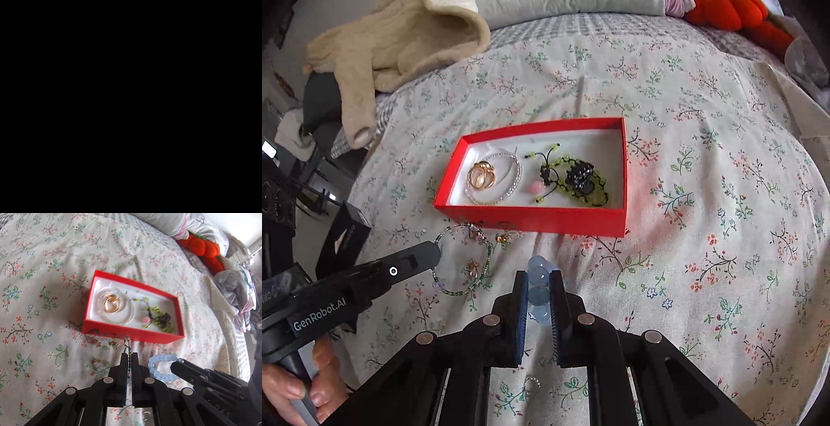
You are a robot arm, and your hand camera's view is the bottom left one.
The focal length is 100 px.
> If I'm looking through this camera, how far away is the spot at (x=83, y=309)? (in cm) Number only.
20.1
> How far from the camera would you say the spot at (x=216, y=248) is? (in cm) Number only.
58.4
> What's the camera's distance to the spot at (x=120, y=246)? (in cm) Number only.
32.9
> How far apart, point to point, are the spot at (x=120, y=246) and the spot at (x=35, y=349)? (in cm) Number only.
36.3
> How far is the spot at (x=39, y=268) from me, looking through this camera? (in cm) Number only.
17.2
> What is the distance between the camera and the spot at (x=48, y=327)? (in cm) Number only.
15.6
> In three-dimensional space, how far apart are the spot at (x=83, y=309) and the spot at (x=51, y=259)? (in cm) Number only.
14.5
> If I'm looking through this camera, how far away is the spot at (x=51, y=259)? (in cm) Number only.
19.3
